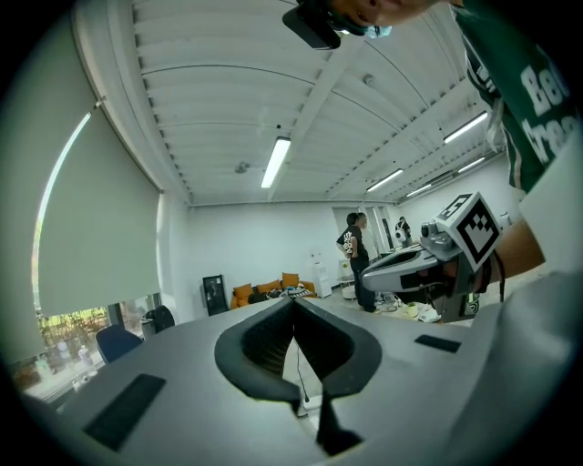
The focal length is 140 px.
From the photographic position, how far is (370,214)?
586.1cm

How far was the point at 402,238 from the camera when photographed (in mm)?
4383

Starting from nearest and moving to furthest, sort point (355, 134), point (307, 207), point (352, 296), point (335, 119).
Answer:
point (335, 119) → point (355, 134) → point (352, 296) → point (307, 207)

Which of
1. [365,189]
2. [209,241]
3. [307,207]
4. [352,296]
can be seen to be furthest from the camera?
[365,189]

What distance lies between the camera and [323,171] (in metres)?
3.540

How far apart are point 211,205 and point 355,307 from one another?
446.7 cm

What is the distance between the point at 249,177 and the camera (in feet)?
10.281

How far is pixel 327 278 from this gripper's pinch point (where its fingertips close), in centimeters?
414.9

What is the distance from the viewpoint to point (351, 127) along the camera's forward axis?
2141 mm

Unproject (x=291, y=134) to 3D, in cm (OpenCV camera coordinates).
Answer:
(-1.5, -160.3, 207.5)

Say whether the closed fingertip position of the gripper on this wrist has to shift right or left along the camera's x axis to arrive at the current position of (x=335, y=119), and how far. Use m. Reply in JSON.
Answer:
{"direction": "right", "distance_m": 0.727}

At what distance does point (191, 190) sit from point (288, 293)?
11.490ft

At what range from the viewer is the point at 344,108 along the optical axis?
5.654ft

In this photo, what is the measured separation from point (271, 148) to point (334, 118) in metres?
1.280

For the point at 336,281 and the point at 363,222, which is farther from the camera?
the point at 336,281

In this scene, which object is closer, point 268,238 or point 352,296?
point 352,296

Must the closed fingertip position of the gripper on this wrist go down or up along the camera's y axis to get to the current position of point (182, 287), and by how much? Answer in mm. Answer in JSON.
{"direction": "down", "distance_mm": 1155}

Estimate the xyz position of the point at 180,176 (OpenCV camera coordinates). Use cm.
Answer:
(-241.2, -111.9, 236.6)

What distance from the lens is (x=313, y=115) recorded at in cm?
156.8

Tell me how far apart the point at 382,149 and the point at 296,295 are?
13.484ft

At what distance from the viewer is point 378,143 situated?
8.546ft

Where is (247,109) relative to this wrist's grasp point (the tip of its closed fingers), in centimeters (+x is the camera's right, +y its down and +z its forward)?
(-64.5, -171.3, 140.2)

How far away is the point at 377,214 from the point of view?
5905 millimetres

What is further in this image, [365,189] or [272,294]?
[365,189]

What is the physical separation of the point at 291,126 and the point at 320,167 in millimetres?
1566

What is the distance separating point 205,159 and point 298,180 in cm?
241.7

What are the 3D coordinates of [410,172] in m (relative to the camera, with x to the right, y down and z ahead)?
(4.482, -2.119, 4.065)
